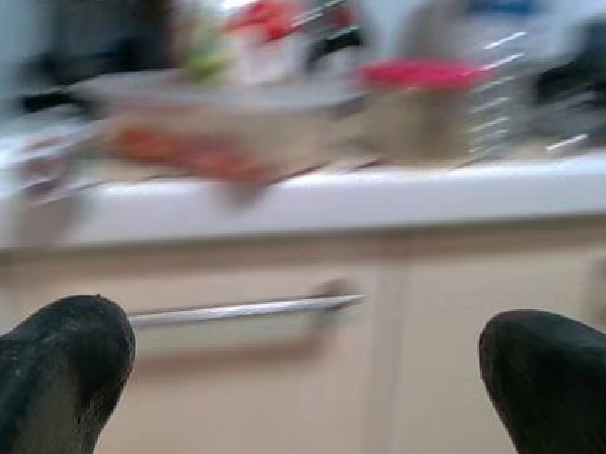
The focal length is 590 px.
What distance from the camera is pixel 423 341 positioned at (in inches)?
19.41

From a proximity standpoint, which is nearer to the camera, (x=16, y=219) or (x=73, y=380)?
(x=73, y=380)

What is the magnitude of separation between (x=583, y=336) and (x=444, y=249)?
39.4cm

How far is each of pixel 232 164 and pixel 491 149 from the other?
23.1 centimetres

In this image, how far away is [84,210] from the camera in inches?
14.26

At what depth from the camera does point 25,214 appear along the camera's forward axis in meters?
0.347

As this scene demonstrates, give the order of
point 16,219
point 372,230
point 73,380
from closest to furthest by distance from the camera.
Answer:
point 73,380 < point 16,219 < point 372,230

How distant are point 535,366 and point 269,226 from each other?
1.062 feet

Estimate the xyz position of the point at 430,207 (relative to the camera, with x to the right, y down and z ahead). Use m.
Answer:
(0.094, -0.014, 0.449)

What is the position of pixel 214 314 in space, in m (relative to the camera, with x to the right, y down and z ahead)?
(-0.063, 0.062, 0.414)

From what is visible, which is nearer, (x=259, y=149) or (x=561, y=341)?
(x=561, y=341)

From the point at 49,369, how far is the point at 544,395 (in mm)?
67

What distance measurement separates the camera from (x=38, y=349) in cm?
7.2

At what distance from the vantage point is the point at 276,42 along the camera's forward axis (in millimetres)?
394

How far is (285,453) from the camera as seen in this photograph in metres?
0.479

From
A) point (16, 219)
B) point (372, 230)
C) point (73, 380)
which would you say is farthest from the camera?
point (372, 230)

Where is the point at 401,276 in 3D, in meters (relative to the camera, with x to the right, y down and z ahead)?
(0.076, 0.040, 0.466)

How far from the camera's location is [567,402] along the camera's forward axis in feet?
0.259

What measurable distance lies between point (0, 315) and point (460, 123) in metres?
0.355

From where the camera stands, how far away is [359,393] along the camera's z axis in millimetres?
487

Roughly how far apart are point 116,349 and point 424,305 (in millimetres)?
415

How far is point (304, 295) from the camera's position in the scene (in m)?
0.439

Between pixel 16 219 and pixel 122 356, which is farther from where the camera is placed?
pixel 16 219
